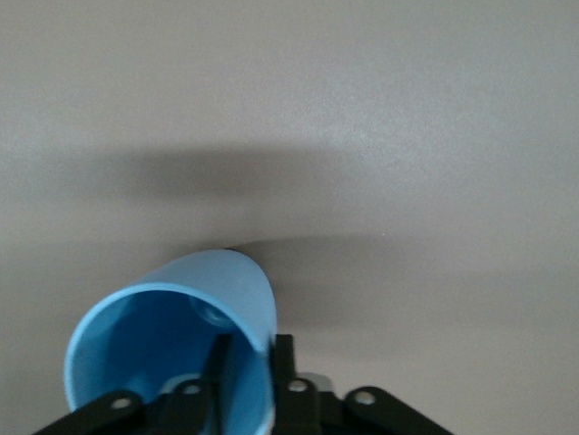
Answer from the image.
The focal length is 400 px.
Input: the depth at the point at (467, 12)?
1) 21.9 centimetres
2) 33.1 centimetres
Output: 1)
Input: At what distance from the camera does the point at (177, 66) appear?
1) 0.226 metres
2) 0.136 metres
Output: 1)
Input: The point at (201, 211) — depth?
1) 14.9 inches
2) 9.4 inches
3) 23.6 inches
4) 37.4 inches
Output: 2)
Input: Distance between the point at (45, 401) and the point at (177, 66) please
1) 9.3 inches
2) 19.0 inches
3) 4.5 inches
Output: 1)
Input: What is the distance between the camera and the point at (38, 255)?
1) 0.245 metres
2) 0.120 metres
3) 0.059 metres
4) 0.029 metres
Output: 1)
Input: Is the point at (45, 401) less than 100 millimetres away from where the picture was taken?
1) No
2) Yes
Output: 1)
